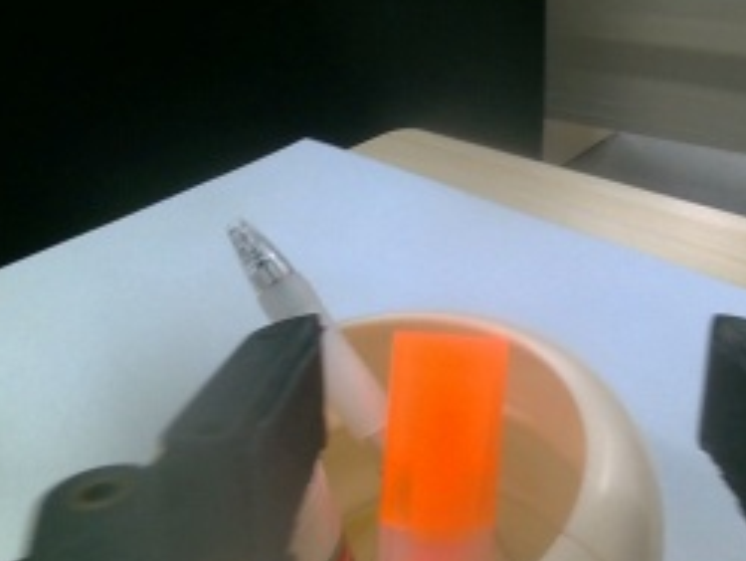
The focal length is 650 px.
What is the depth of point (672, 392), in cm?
25.6
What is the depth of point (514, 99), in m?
1.17
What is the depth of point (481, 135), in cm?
113.4
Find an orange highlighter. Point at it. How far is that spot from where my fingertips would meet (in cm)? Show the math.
Where the fingertips would meet: pixel (509, 356), depth ≈ 11.2 cm
Orange highlighter: pixel (449, 368), depth ≈ 12.8 cm
Ahead = object depth - fingertip depth = 12.8 - 11.2 = 1.6 cm
Right of the fingertips ≈ -1.1 cm
Down from the fingertips ≈ 0.3 cm
Total distance = sqrt(ahead^2 + right^2 + down^2) = sqrt(1.6^2 + (-1.1)^2 + 0.3^2) = 2.0 cm
